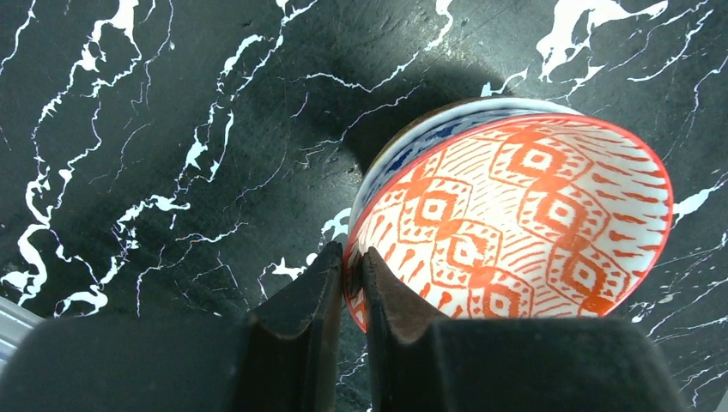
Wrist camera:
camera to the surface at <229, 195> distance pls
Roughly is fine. Approx. 21 cm.
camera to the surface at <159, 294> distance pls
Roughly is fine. Approx. 25 cm.
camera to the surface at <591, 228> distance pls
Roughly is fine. Approx. 14 cm.
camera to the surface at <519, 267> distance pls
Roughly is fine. Approx. 16 cm.
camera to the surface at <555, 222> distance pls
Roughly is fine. Approx. 15 cm.
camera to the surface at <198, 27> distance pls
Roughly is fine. Approx. 17 cm.
